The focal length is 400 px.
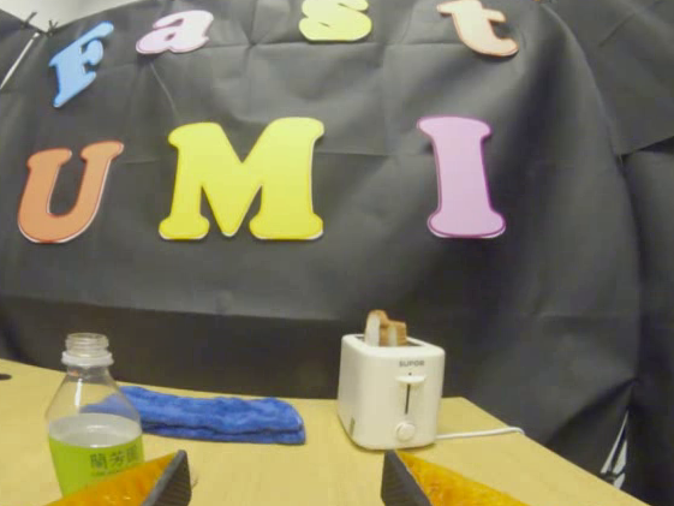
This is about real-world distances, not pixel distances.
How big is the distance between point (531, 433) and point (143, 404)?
732mm

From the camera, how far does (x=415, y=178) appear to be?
0.779 meters

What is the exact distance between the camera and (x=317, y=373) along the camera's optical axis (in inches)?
28.36

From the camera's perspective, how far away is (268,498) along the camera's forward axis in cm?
32.6

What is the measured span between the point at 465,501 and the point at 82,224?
99.0cm

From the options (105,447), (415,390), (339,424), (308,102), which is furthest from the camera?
(308,102)

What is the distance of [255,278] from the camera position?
2.466 feet

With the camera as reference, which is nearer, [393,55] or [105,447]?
[105,447]

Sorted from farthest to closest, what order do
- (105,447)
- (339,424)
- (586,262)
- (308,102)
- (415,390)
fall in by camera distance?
(308,102) → (586,262) → (339,424) → (415,390) → (105,447)

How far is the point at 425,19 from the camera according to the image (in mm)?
966

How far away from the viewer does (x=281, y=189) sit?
2.615 ft

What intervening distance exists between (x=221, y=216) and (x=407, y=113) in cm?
50.1

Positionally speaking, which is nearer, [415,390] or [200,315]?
[415,390]

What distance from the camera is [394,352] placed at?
0.490m

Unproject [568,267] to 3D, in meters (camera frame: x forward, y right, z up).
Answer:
(0.685, 0.472, -0.020)

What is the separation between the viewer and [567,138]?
757mm

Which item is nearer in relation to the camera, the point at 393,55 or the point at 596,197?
the point at 596,197

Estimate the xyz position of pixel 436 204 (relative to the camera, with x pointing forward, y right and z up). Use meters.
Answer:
(0.756, 0.201, 0.111)

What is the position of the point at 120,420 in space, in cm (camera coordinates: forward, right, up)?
(17.5, -12.1, -10.6)

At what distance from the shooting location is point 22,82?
99.4 cm

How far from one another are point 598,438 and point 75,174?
145.5 centimetres

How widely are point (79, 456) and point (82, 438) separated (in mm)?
12

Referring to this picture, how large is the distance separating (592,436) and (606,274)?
1.254 ft
